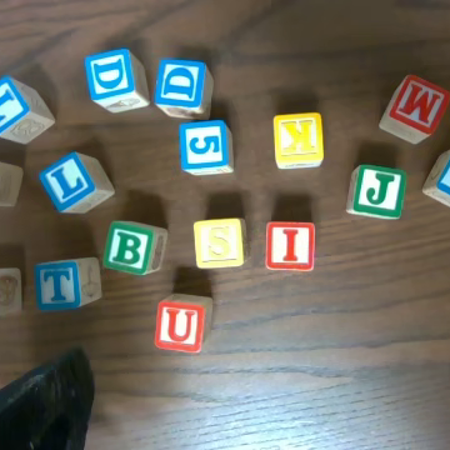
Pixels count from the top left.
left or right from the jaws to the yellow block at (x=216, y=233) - Left
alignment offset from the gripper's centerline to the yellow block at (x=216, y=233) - Left 0.033 m, then down 0.042 m
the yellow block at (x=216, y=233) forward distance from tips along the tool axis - 0.160 m
